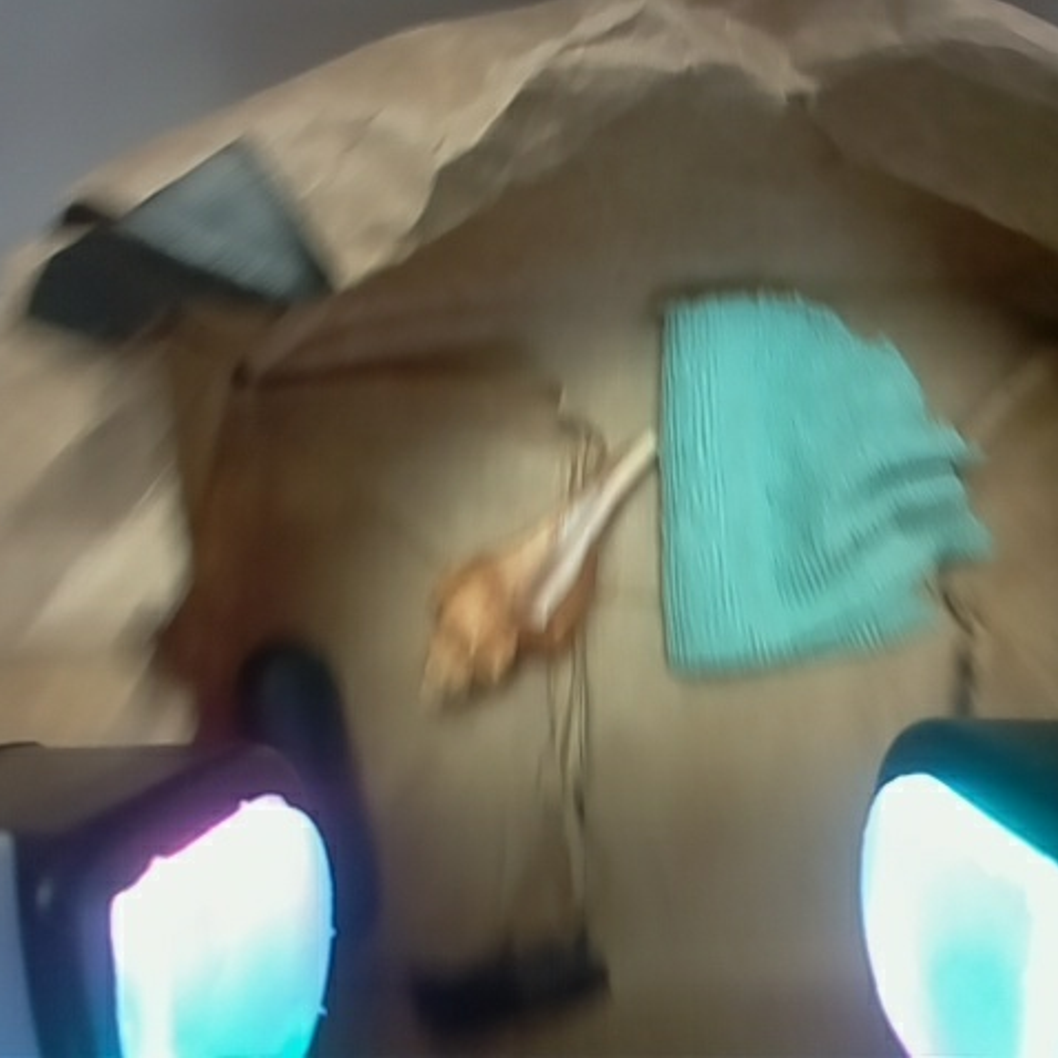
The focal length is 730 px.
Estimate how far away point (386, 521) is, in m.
0.195
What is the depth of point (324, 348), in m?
0.191
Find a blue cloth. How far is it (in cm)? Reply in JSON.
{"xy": [815, 510], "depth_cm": 18.4}
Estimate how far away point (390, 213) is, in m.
0.103
